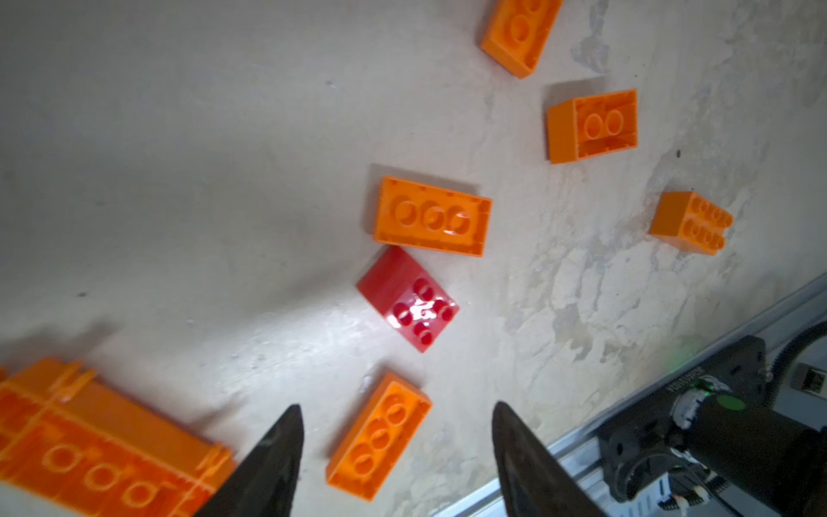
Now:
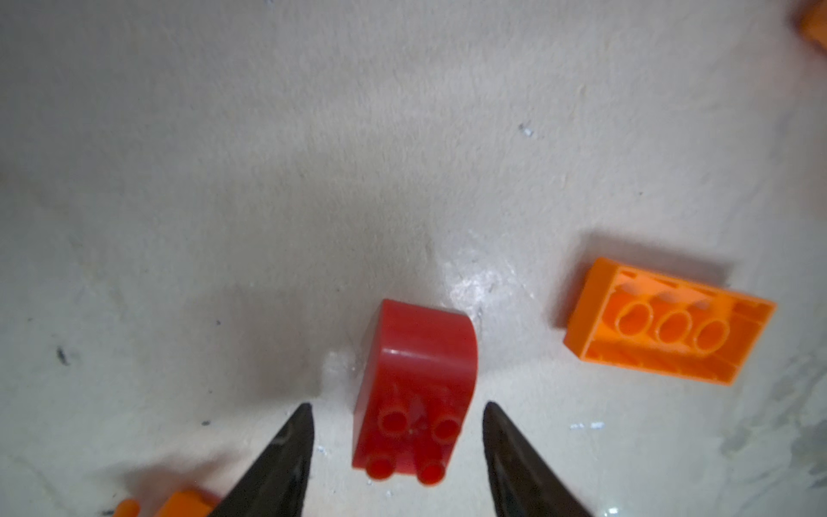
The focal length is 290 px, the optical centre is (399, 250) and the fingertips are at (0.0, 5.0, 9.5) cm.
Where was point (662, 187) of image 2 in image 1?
[425, 131]
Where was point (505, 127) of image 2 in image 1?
[317, 82]
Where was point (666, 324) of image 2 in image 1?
[429, 217]
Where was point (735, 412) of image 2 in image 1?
[508, 297]
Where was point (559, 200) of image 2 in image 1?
[360, 132]
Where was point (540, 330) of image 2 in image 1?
[360, 234]
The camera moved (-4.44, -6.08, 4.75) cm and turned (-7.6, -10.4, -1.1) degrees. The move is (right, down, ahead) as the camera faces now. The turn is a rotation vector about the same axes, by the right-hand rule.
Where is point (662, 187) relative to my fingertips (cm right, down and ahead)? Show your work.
Same point in image 1: (425, 131)
Lens distortion: small
Without the rotation = (425, 131) rotated by (7.6, 10.4, 1.1) degrees = (486, 79)
Disparity in x = 486 - 662 = -176 px
Pixels from centre = 486 - 399 = 87 px
Depth = (focal length × move right - pixels from centre × move ahead) / disparity = (290 × (-4.44) - 87 × 4.75) / (-176) = (-1287.6 - 413.25) / (-176) = -1700.85 / (-176) = 9.7 cm
Right of the camera = (x - centre x) × depth / focal length = (662 - 399) × 9.7 / 290 = 8.8 cm
Down from the camera = (y - centre y) × depth / focal length = (187 - 250) × 9.7 / 290 = -2.1 cm
Offset = (right, down, depth) - fingertips = (8.8, -2.1, 9.7) - (0.0, 5.0, 9.5) = (8.8, -7.1, 0.2) cm
Is that point where the fingertips would close? no
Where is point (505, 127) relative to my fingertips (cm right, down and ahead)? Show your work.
Same point in image 1: (317, 82)
Lens distortion: small
Without the rotation = (317, 82) rotated by (7.6, 10.4, 1.1) degrees = (371, 32)
Disparity in x = 371 - 505 = -134 px
Pixels from centre = 371 - 399 = -28 px
Depth = (focal length × move right - pixels from centre × move ahead) / disparity = (290 × (-4.44) - (-28) × 4.75) / (-134) = (-1287.6 - (-133)) / (-134) = -1154.6 / (-134) = 8.6 cm
Right of the camera ≈ 3.2 cm
Down from the camera ≈ -3.5 cm
Offset = (right, down, depth) - fingertips = (3.2, -3.5, 8.6) - (0.0, 5.0, 9.5) = (3.2, -8.5, -0.9) cm
Is that point where the fingertips would close? no
